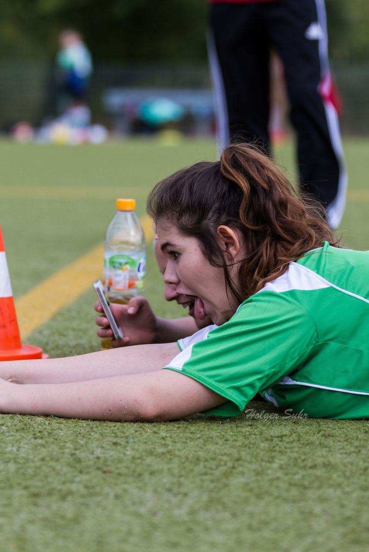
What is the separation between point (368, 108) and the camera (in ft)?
154

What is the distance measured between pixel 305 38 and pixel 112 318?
323 centimetres

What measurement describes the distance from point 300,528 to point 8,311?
7.78ft

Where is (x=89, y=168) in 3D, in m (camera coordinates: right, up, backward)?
(-1.28, 1.44, -20.53)

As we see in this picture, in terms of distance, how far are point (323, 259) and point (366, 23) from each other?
7398cm

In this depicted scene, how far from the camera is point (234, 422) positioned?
3.61 metres

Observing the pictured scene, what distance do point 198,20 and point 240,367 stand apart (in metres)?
58.9

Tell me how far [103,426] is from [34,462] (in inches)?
19.9

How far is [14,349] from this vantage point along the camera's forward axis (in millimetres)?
4680

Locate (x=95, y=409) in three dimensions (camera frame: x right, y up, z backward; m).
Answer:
(-0.20, -0.31, -3.53)

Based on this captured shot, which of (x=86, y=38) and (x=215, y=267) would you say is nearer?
(x=215, y=267)

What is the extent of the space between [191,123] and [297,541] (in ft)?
139

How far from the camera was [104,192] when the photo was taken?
48.7 feet

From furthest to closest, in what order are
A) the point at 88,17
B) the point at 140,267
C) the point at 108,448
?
the point at 88,17
the point at 140,267
the point at 108,448

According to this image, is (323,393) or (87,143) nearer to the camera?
(323,393)

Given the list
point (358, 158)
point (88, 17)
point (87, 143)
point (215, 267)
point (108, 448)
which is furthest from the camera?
point (88, 17)

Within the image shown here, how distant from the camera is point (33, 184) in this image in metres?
16.1

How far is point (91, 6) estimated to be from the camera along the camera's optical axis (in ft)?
198

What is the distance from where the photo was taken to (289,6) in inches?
301

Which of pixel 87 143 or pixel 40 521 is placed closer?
pixel 40 521

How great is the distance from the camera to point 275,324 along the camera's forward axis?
3.36 meters

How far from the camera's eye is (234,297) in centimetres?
382

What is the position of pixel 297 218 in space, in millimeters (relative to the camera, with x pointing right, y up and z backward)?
(291, 147, -3928)
